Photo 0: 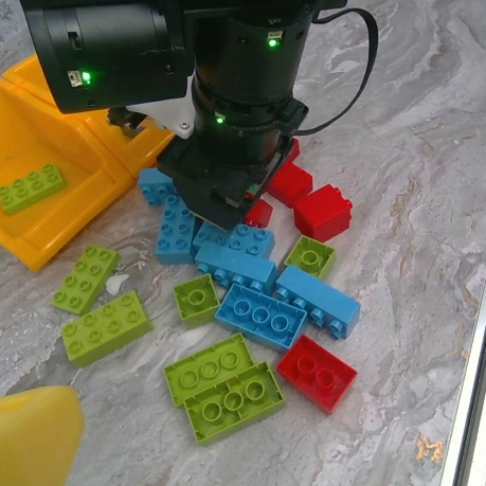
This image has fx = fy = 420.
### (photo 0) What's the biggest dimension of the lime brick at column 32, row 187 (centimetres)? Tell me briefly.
Estimated 6.4 cm.

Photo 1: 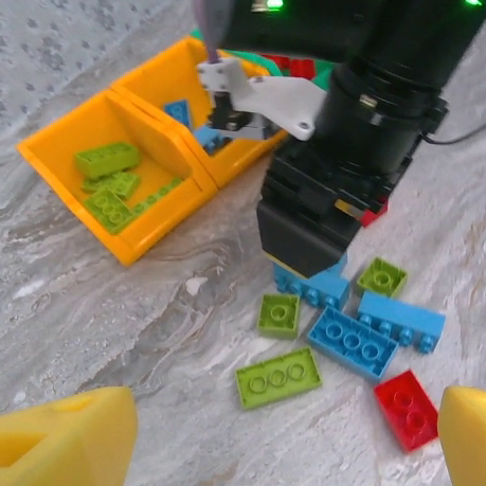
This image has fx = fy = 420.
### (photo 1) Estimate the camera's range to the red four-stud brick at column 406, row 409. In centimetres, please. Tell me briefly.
About 28.8 cm.

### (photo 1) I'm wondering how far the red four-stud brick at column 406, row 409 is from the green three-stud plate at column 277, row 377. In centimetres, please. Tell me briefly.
~9.9 cm

